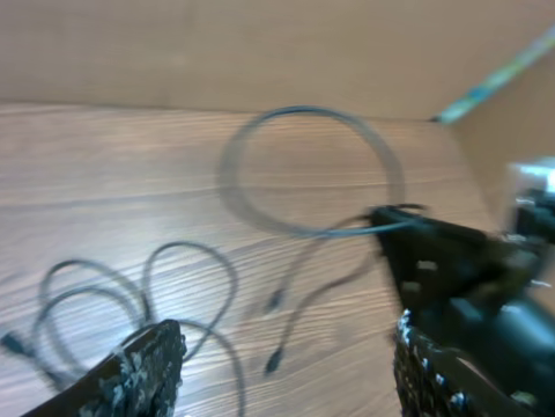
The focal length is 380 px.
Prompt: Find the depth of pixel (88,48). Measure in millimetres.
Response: around 509 millimetres

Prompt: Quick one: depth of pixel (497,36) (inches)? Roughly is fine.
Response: around 28 inches

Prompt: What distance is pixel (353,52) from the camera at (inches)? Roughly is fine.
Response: around 26 inches

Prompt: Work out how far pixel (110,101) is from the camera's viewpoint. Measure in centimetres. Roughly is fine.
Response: around 61 centimetres

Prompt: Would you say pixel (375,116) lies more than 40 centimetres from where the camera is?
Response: yes

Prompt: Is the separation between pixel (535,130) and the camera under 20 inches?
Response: no

